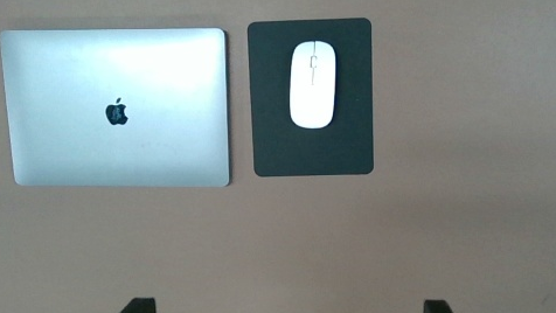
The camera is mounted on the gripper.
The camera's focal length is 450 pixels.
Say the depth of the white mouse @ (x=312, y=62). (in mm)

590 millimeters.

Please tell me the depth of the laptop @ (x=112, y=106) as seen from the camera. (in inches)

24.1 inches.

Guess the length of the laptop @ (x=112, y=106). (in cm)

30.3 centimeters.

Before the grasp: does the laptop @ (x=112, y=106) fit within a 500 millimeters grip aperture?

Yes.

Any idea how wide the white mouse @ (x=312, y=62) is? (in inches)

2.3 inches.

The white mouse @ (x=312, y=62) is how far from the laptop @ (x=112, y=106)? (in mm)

277 millimeters.

